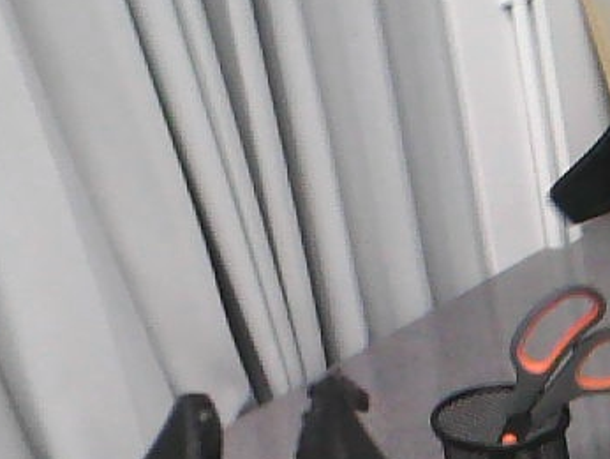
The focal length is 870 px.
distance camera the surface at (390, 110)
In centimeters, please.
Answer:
100.4 cm
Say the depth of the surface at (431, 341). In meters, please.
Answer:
0.963 m
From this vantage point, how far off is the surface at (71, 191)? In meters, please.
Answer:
0.719 m
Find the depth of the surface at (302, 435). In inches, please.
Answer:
4.0 in
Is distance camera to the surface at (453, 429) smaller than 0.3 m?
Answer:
No
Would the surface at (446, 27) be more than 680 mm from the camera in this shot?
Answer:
Yes
